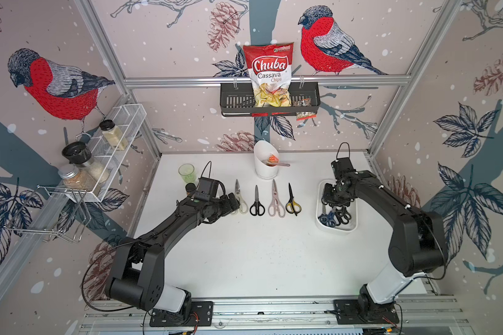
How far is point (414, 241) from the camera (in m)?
0.47
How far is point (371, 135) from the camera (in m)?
1.22
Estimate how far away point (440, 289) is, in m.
0.84
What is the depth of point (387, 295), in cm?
59.5
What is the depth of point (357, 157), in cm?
121.9
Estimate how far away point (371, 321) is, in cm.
71.9
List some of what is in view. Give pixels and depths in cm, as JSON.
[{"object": "pink kitchen scissors", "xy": [276, 209], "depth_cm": 100.3}, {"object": "small black scissors", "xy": [258, 209], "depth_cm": 100.0}, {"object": "orange utensil in cup", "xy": [273, 161], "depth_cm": 108.6}, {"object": "white utensil holder cup", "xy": [266, 158], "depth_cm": 112.6}, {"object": "small snack packet", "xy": [301, 116], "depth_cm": 91.0}, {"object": "blue handled scissors", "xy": [328, 219], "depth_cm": 94.8}]
